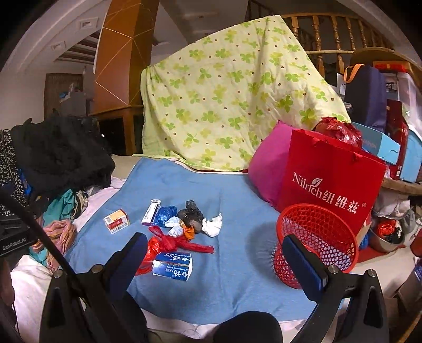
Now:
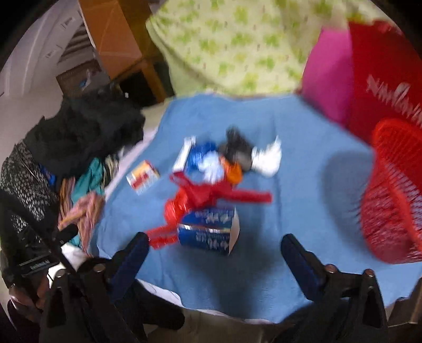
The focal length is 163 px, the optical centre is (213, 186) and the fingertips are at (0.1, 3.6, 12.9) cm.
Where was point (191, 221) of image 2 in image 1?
[162, 258]
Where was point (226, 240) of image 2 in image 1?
[186, 271]
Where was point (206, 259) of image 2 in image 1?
[170, 284]
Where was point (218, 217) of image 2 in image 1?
[180, 258]
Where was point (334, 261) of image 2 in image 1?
[255, 288]
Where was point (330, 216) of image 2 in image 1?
[253, 263]
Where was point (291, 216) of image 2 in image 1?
[226, 262]
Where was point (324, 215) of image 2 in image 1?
[249, 262]
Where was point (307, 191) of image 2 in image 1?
[238, 247]
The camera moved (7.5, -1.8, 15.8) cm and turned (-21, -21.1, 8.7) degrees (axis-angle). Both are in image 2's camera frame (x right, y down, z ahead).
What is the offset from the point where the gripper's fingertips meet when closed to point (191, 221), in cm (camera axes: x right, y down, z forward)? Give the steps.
In image 1: (162, 258)
Lens distortion: too large to triangulate
Depth by eye ≈ 27.1 cm
Right of the camera ≈ -3.7 cm
Down from the camera ≈ 6.0 cm
From the fingertips = (right, down, depth) − fingertips = (-3.7, 6.0, 27.1) − (0.1, 3.6, 12.9) = (-3.8, 2.4, 14.2) cm
If I closed now, would that point be between the fingertips? no
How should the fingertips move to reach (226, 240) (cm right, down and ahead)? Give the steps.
In image 1: (186, 271)
Lens distortion: too large to triangulate
Depth by eye ≈ 24.2 cm
Right of the camera ≈ 2.0 cm
Down from the camera ≈ 8.5 cm
From the fingertips = (right, down, depth) − fingertips = (2.0, 8.5, 24.2) − (0.1, 3.6, 12.9) = (1.9, 4.9, 11.3) cm
If I closed now, would that point be between the fingertips? no
